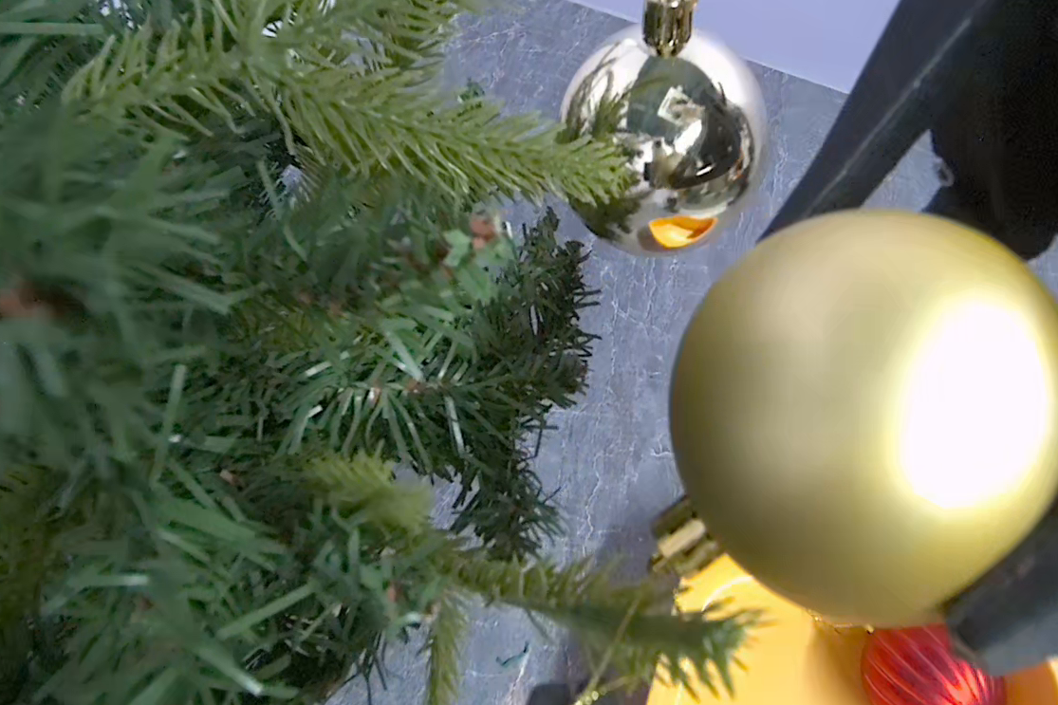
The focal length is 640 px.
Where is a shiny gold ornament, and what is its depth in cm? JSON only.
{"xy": [666, 93], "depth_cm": 16.1}
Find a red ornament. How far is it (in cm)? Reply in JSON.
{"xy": [938, 702], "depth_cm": 28.2}
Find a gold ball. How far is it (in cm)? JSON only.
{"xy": [881, 401], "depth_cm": 7.5}
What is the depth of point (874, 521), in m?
0.076
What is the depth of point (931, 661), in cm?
28.7
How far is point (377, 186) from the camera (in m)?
0.136
